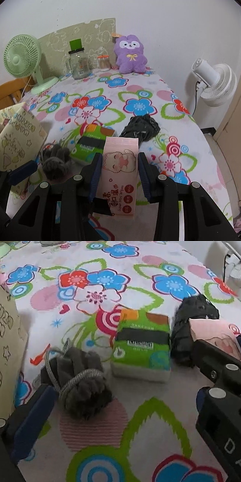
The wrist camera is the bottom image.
How about the green tissue pack located at (142, 349), does it exceed 3 cm across? Write 1 for yes and 0 for no.
=> 1
Need depth of the green tissue pack located at (142, 349) from the camera.
=> roughly 16.1 cm
